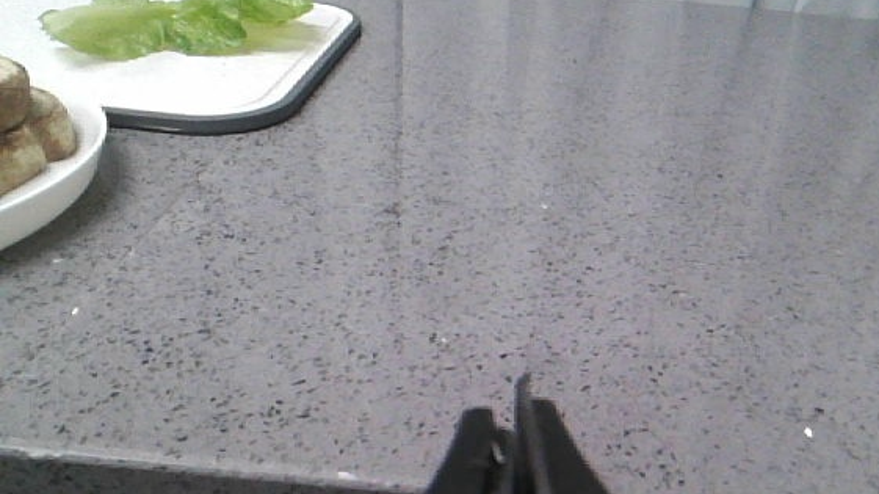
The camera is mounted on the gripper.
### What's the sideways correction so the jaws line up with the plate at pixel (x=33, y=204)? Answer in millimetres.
161 mm to the left to line up with the plate at pixel (x=33, y=204).

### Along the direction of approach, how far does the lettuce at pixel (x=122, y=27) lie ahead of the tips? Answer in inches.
About 13.8 in, forward only.

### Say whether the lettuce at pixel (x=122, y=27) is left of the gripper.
Yes

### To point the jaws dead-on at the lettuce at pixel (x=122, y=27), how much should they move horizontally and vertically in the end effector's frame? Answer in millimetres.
The alignment correction needed for the lettuce at pixel (x=122, y=27) in the end effector's frame is 214 mm to the left and 36 mm up.

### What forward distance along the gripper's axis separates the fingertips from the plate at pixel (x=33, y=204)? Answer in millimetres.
Around 153 mm to go.

